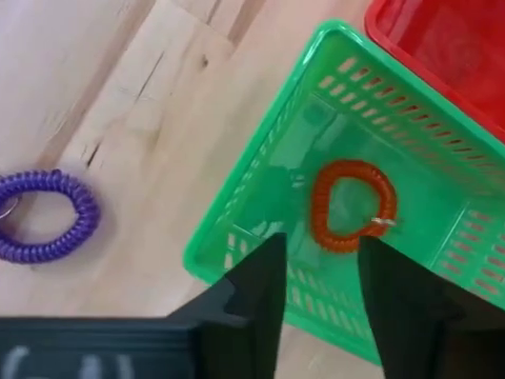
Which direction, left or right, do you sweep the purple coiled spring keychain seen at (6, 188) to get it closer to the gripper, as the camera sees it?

right

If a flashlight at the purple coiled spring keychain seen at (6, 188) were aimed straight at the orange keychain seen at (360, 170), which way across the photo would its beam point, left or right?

right

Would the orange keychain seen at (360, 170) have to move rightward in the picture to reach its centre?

no

